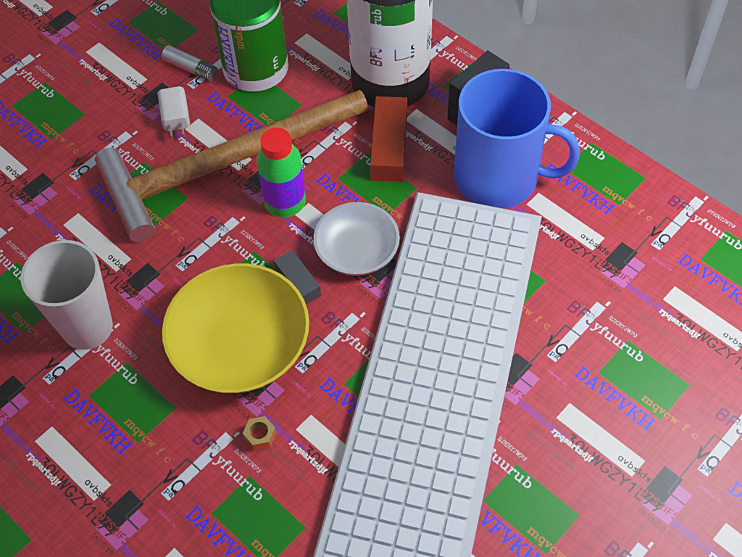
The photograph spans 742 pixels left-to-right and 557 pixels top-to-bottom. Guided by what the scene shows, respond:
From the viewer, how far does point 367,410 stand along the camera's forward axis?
0.989 metres

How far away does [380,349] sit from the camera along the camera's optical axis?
3.360 feet

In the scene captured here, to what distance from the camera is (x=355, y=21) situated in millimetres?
1103

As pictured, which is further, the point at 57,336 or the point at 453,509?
the point at 57,336

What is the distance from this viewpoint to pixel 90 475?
98.0 cm

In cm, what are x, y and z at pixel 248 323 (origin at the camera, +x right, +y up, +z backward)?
(-11.9, -4.3, -105.4)

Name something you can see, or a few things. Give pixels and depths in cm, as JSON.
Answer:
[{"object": "bottle", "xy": [280, 173], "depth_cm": 106.1}, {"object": "bowl", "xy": [356, 238], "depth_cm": 110.2}]

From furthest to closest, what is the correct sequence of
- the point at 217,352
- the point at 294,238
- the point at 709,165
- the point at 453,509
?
the point at 709,165 → the point at 294,238 → the point at 217,352 → the point at 453,509

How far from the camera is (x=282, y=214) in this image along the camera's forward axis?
111.8cm

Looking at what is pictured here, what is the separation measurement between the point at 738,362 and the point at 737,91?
1.382 m

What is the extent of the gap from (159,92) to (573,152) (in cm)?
45.4

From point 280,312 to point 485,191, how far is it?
242mm

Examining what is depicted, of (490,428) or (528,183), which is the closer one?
(490,428)

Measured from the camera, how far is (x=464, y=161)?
1085 mm

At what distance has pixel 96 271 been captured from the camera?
0.972 metres

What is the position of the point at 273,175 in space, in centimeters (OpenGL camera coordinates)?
(-9.5, 10.1, -106.2)

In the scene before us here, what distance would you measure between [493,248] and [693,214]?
216 mm

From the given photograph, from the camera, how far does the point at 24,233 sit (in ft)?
3.671
